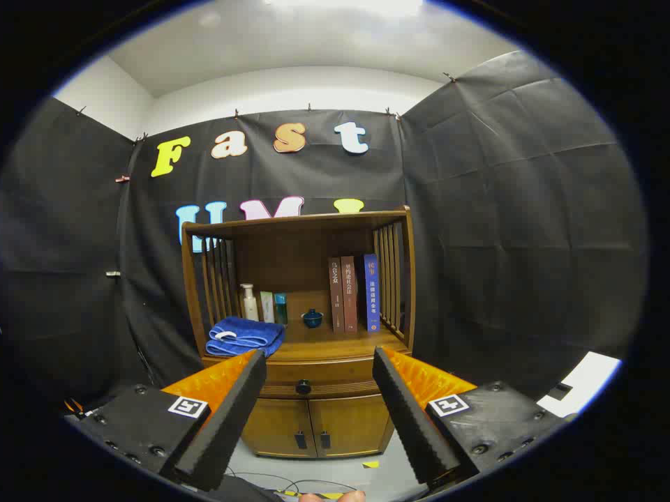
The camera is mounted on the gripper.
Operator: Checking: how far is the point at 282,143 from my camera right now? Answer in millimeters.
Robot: 1226 mm
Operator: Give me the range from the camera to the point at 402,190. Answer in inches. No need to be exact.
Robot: 51 in
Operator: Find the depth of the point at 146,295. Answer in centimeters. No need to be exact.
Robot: 100 cm
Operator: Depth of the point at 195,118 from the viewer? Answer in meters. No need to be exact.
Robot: 1.16 m
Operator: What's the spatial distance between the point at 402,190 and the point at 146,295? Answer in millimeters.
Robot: 1709 mm
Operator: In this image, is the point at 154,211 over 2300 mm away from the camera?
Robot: nope
